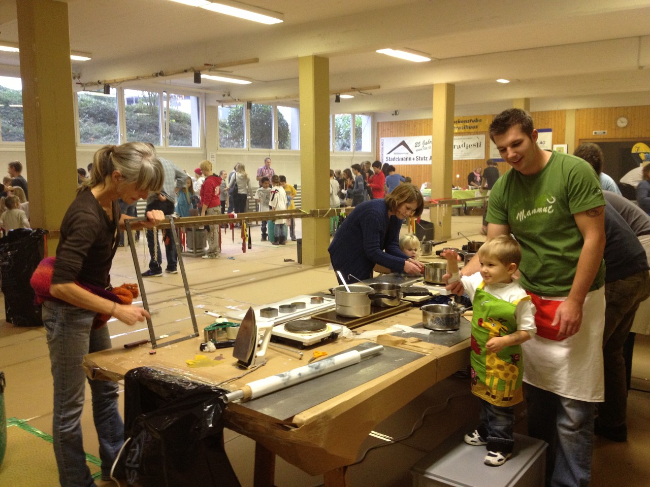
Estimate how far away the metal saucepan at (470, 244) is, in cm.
434.0
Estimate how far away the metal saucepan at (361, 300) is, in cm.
270.5
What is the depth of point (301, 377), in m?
1.952
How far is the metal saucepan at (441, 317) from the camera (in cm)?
261.3
